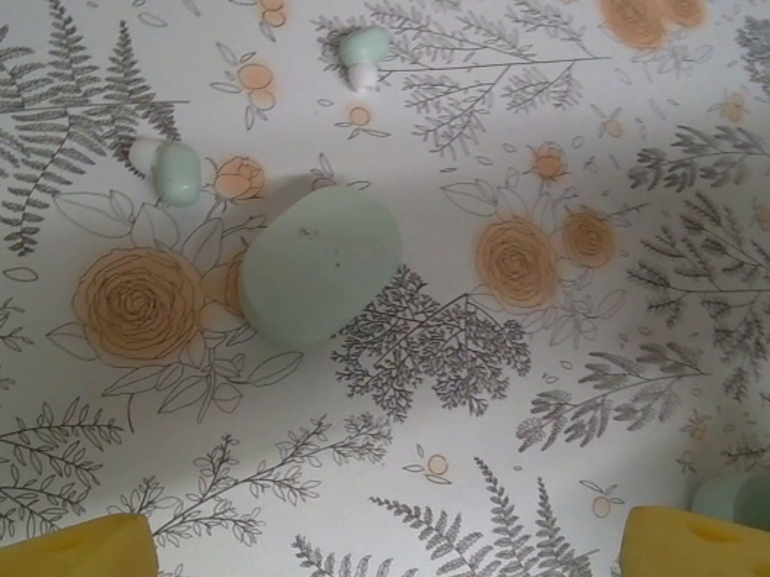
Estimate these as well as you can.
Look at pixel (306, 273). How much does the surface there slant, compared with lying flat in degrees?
8
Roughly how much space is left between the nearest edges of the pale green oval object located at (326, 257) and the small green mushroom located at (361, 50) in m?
0.060
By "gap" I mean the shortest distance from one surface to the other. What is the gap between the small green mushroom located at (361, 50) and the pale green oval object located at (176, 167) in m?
0.073
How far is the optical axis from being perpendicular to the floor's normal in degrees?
63
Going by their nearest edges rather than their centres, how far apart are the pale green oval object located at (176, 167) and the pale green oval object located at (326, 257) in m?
0.030
